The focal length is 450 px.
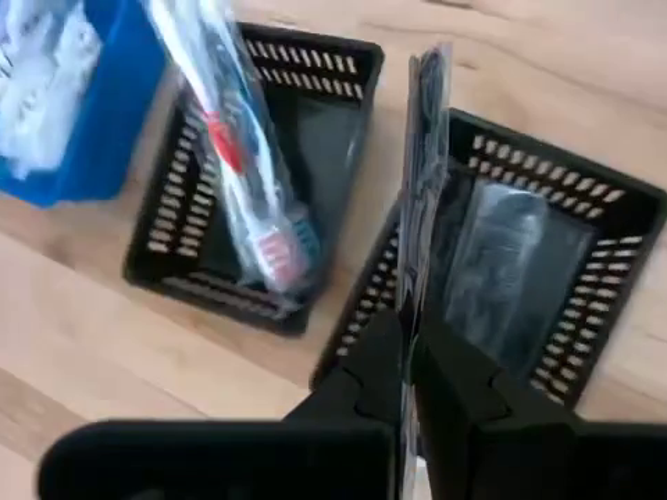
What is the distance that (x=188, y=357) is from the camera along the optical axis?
30.1cm

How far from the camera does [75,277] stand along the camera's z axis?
13.05 inches

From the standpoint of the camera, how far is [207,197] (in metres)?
0.288

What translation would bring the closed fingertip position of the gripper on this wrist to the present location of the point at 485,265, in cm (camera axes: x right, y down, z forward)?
(6.5, -1.0, 13.4)

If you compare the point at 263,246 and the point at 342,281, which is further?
the point at 342,281

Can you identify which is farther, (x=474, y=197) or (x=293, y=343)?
(x=293, y=343)

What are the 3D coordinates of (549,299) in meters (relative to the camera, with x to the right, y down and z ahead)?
(0.117, 0.027, 0.237)

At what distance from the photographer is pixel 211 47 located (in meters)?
0.239

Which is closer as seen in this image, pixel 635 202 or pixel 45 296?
pixel 635 202

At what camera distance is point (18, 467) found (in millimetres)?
330

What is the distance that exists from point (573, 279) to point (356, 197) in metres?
0.132

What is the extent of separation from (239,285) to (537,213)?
0.174m

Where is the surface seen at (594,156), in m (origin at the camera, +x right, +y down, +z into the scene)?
(0.146, -0.053, 0.244)

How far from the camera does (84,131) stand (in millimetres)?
275

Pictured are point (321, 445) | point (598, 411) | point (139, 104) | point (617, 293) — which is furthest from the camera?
point (139, 104)

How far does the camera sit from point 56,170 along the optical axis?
275 mm

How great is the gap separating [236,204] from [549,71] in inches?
7.64

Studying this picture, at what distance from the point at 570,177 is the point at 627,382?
0.115m

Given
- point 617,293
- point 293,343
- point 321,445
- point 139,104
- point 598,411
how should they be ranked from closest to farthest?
1. point 321,445
2. point 617,293
3. point 598,411
4. point 293,343
5. point 139,104

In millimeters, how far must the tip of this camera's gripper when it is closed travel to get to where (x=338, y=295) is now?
169

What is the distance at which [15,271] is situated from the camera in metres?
0.347

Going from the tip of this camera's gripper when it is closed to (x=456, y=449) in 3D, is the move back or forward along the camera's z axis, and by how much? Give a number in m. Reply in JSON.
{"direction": "back", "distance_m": 0.041}

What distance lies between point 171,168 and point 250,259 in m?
0.069

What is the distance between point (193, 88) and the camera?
233 mm

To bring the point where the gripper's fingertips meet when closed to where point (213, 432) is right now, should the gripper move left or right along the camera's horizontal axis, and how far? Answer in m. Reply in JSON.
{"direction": "left", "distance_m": 0.027}

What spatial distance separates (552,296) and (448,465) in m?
0.193

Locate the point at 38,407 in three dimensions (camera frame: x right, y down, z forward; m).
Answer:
(-0.208, 0.111, 0.330)
